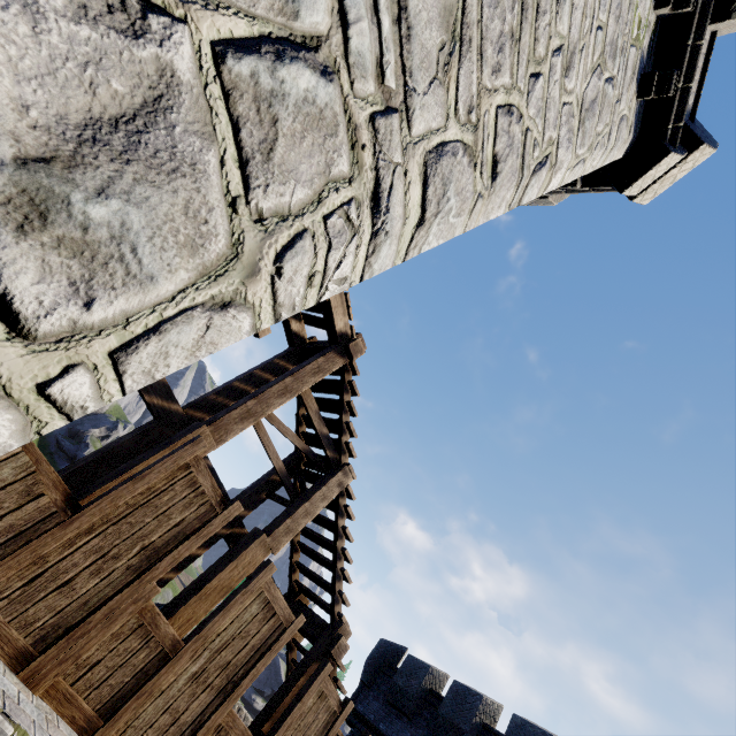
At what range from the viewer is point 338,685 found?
646 cm

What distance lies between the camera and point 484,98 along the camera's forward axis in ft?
7.84

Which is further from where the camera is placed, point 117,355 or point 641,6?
point 641,6

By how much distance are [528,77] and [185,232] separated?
296 centimetres

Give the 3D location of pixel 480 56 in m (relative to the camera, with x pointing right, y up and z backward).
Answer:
(0.68, 1.90, -2.24)

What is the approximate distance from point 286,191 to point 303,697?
655 cm

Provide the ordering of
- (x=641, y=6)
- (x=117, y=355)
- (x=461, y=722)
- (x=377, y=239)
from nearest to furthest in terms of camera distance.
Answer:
(x=117, y=355) → (x=377, y=239) → (x=641, y=6) → (x=461, y=722)

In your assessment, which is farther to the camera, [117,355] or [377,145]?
[377,145]

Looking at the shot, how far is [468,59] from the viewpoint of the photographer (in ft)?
7.08

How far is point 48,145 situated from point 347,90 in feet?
3.76

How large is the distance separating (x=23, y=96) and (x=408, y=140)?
1580mm

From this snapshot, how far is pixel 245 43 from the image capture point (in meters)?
1.22

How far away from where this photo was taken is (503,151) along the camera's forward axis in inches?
108

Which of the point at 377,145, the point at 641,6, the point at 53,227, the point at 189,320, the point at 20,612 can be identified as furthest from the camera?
the point at 641,6

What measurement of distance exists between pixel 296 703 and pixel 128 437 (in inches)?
177

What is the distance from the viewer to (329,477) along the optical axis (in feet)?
21.4

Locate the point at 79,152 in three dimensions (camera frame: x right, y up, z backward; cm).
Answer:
(-76, 57, -97)

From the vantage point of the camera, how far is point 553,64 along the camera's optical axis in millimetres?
3066

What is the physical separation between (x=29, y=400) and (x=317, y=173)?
1.29 meters

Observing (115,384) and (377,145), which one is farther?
(377,145)

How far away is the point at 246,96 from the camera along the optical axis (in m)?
1.26

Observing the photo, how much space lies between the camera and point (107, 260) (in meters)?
1.07

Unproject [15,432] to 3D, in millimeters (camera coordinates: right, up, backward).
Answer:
(-1037, -191, -1083)
